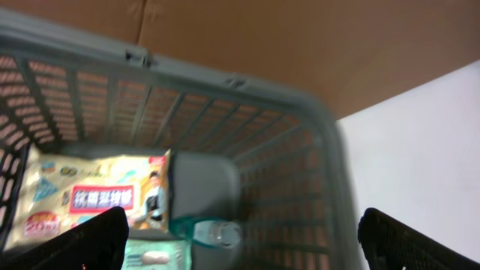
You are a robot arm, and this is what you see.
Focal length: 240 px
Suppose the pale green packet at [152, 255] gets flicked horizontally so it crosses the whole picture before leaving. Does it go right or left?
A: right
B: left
A

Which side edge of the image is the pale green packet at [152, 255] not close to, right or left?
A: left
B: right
B

